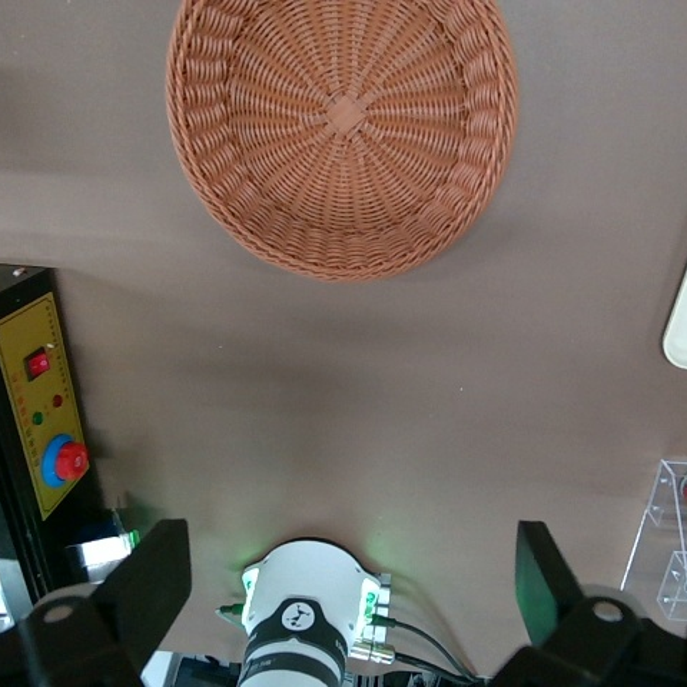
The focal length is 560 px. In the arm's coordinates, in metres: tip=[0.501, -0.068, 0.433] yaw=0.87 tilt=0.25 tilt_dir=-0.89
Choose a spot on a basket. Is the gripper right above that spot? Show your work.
Basket: pixel (342, 128)
Spot straight below the gripper: (402, 238)
Offset right in the image ≈ -0.053 m
Offset up in the image ≈ 0.098 m
Image right, in the arm's axes = (cos(yaw), sin(yaw)) = (cos(0.87), sin(0.87)) = (0.645, 0.764)
Image up, in the arm's axes = (-sin(yaw), cos(yaw)) = (-0.764, 0.645)
Move = offset right × image right + offset up × image up = -0.053 × (0.645, 0.764) + 0.098 × (-0.764, 0.645) = (-0.109, 0.023) m
Target = tip + move = (0.501, -0.068) + (-0.109, 0.023) = (0.392, -0.045) m
Distance to move = √((-0.109)² + 0.023²) = 0.111 m
Lined up (within 0.02 m)? 0.111 ≥ 0.02, so no
